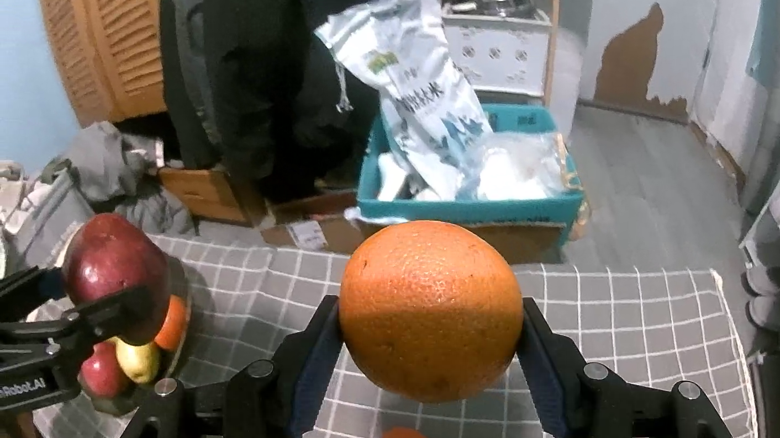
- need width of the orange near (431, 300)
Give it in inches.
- 2.2 in
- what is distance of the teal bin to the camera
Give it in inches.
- 26.2 in
